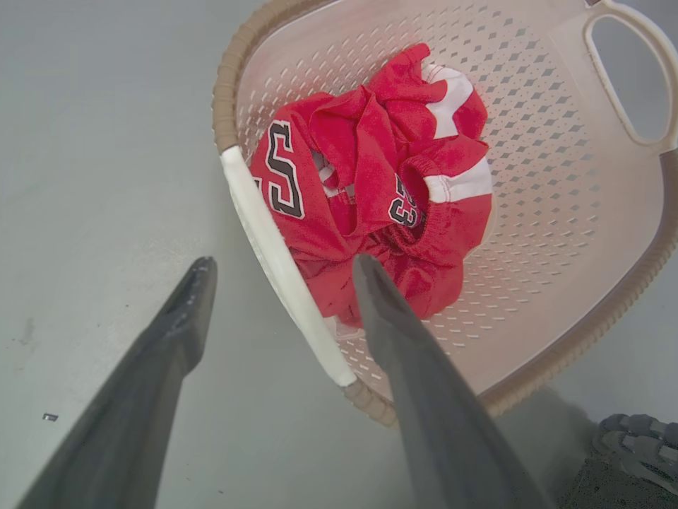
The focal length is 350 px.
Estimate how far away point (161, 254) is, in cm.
30.5
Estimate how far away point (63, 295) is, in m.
0.288
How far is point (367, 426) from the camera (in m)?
0.323
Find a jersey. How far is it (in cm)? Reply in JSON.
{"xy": [366, 184], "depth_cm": 27.4}
